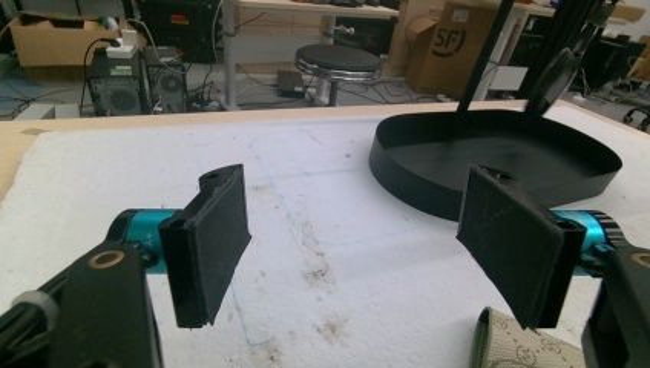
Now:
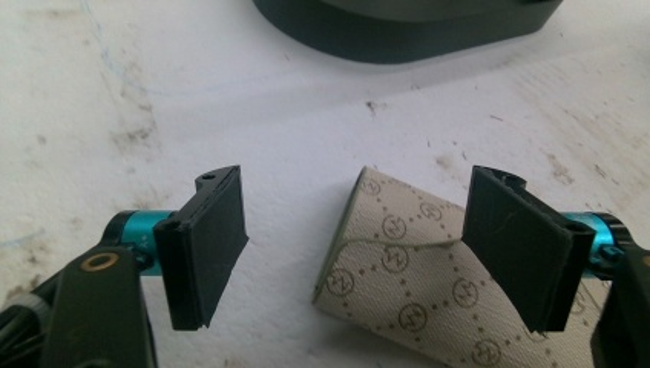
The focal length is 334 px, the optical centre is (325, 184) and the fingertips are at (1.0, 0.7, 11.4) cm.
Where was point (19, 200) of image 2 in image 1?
[257, 315]
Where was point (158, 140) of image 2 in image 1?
[332, 278]
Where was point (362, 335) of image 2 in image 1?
out of view
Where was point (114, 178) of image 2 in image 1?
[309, 304]
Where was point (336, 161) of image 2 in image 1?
[457, 301]
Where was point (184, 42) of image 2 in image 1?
[335, 206]
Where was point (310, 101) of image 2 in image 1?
[429, 252]
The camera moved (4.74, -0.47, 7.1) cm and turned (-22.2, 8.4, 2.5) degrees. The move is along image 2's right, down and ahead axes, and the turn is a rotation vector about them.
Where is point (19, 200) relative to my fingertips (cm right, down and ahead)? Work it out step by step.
Same point in image 1: (257, 315)
Lens distortion: small
Without the rotation = (257, 315) rotated by (22.2, -8.4, -2.5) degrees = (213, 185)
Disparity in x = 213 − 19 = 194 px
Pixels from centre = 213 − 325 = -112 px
Depth = (focal length × move right − pixels from centre × move ahead) ÷ disparity = (334 × 4.74 − (-112) × 7.1) ÷ 194 = (1583.16 − (-795.2)) ÷ 194 = 2378.36 ÷ 194 = 12.3 cm
Right of the camera = (x − centre x) × depth ÷ focal length = (19 − 325) × 12.3 ÷ 334 = -11.3 cm
Down from the camera = (y − centre y) × depth ÷ focal length = (200 − 184) × 12.3 ÷ 334 = 0.6 cm
From the fingertips = (right, down, depth) − fingertips = (-11.3, 0.6, 12.3) − (1.0, 0.7, 11.4) = (-12.3, -0.1, 0.9) cm
Between the fingers? no
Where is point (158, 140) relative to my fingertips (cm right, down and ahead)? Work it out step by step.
Same point in image 1: (332, 278)
Lens distortion: small
Without the rotation = (332, 278) rotated by (22.2, -8.4, -2.5) degrees = (284, 147)
Disparity in x = 284 − 158 = 126 px
Pixels from centre = 284 − 325 = -41 px
Depth = (focal length × move right − pixels from centre × move ahead) ÷ disparity = (334 × 4.74 − (-41) × 7.1) ÷ 126 = (1583.16 − (-291.1)) ÷ 126 = 1874.26 ÷ 126 = 14.9 cm
Right of the camera = (x − centre x) × depth ÷ focal length = (158 − 325) × 14.9 ÷ 334 = -7.5 cm
Down from the camera = (y − centre y) × depth ÷ focal length = (140 − 184) × 14.9 ÷ 334 = -2.0 cm
From the fingertips = (right, down, depth) − fingertips = (-7.5, -2.0, 14.9) − (1.0, 0.7, 11.4) = (-8.5, -2.7, 3.5) cm
Between the fingers? no
